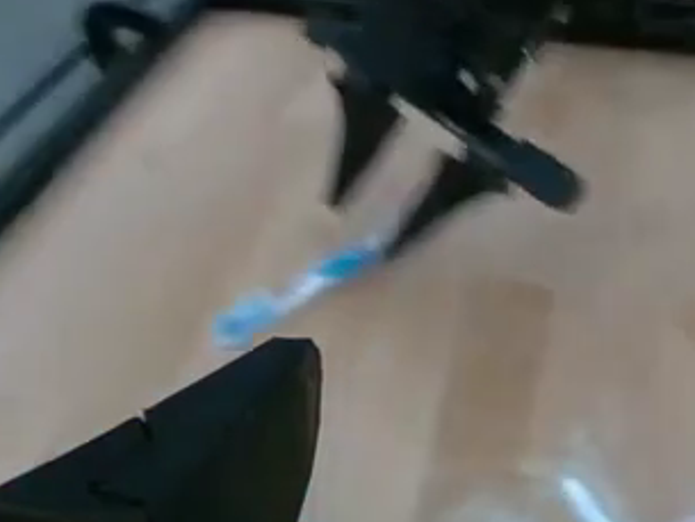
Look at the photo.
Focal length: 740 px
(1) What's the camera depth reading for the spot at 406,514? Roughly is fine. Don't use digits.
Solution: thirteen inches
(2) Using depth, how far is the spot at 429,520 from the spot at 689,425? Roughly is fine. Don't use digits.
Solution: five inches
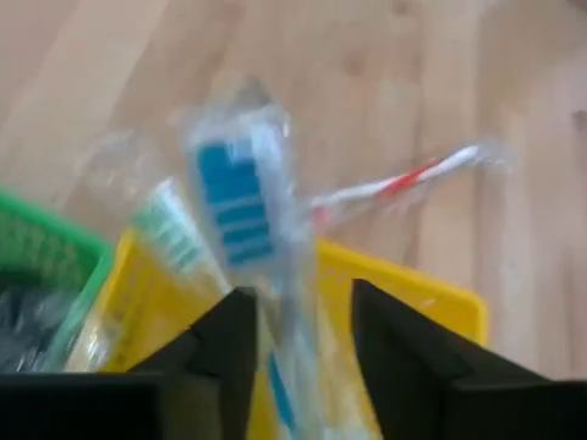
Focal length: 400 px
(3) What's the camera depth reading for the spot at 407,88? Roughly is fine. Don't use digits.
Solution: eleven inches
(4) Using depth, how far is the spot at 407,88 from the spot at 476,50? Roughly is fine. Don't use digits.
Solution: three inches
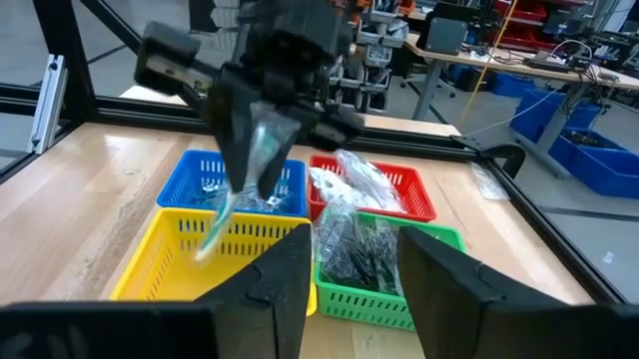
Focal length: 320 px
(5) What's the camera depth reading for the spot at 223,130? Roughly is fine. Don't use digits.
Solution: nine inches
(6) Using depth, how far is the spot at 40,20 from the spot at 410,252? Roughly is fine. Don't use digits.
Solution: twenty-four inches
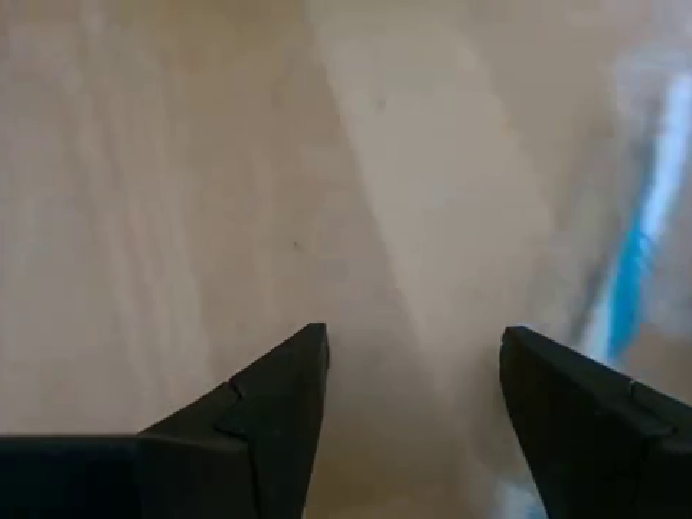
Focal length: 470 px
(7) What's the camera depth reading for the spot at 257,193? Roughly is fine. Don't use digits.
Solution: five inches
(8) Using depth, how far is the spot at 22,351 from the spot at 77,59? Roughly is fine. Don't use digits.
Solution: three inches
